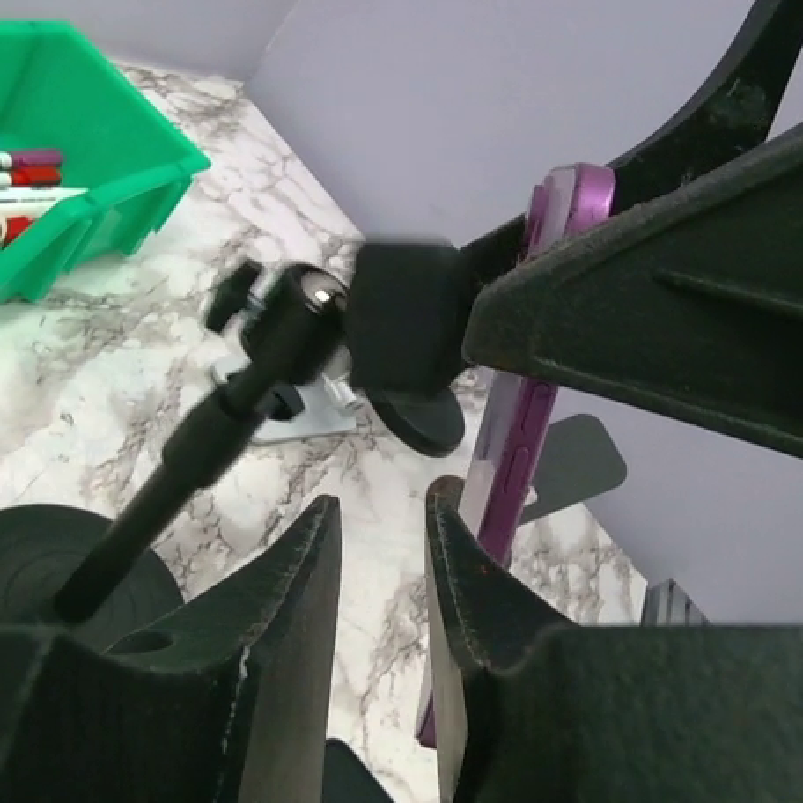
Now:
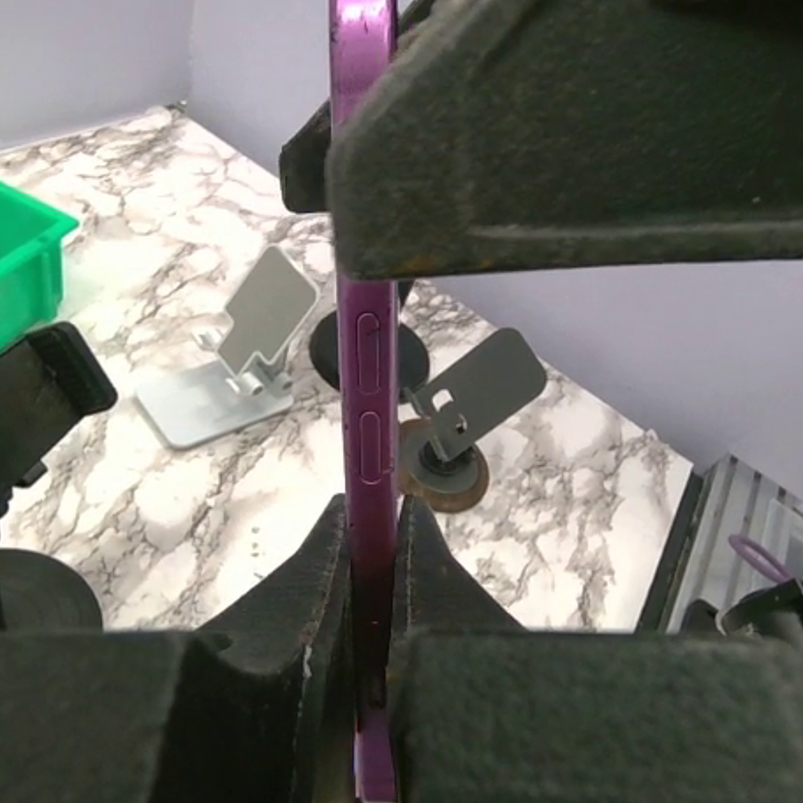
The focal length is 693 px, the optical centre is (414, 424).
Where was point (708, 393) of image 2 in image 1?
[674, 520]
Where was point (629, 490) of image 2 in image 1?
[607, 594]
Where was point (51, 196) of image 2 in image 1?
hidden
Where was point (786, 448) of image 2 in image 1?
[725, 586]
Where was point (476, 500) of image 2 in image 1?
hidden
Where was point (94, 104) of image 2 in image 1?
[173, 48]
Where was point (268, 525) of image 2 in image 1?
hidden
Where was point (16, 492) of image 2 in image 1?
[89, 442]
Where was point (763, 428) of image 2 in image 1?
[711, 564]
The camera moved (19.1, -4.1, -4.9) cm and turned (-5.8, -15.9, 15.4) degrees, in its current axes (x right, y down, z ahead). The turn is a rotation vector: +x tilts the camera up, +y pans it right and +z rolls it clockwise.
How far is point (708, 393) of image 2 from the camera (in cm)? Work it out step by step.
Match in image 1: (674, 520)
Lens distortion: small
Without the rotation = (674, 520) rotated by (5.8, 15.9, -15.4) degrees = (932, 347)
Parallax in x = 932 - 708 = 224 px
Pixels from centre = 932 - 414 = 518 px
Depth = (focal length * move right - pixels from centre * move ahead) / parallax = (693 * 19.1 - 518 * (-4.9)) / 224 = (13236.3 - (-2538.2)) / 224 = 15774.5 / 224 = 70.4 cm
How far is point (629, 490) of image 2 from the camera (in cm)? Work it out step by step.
Match in image 1: (607, 594)
Lens distortion: small
Without the rotation = (607, 594) rotated by (5.8, 15.9, -15.4) degrees = (866, 448)
Parallax in x = 866 - 629 = 237 px
Pixels from centre = 866 - 414 = 452 px
Depth = (focal length * move right - pixels from centre * move ahead) / parallax = (693 * 19.1 - 452 * (-4.9)) / 237 = (13236.3 - (-2214.8)) / 237 = 15451.1 / 237 = 65.2 cm
